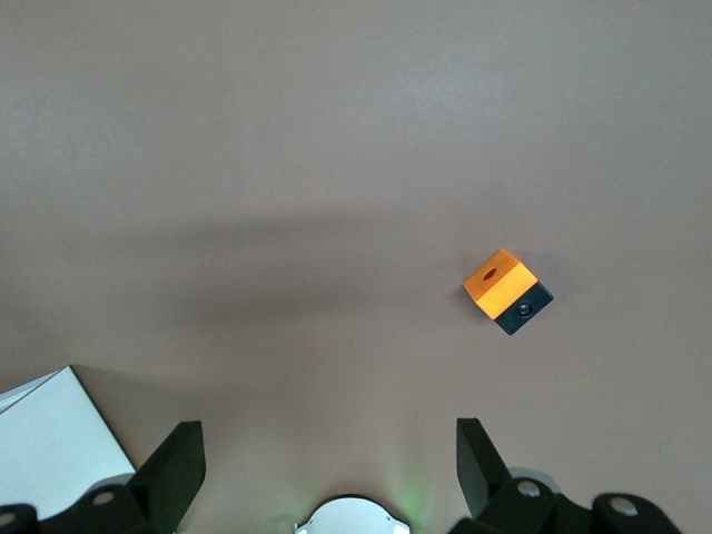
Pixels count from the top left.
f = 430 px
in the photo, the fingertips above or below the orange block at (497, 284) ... below
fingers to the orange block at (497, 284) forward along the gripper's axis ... 13.5 inches
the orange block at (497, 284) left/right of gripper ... right
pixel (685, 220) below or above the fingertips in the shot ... above
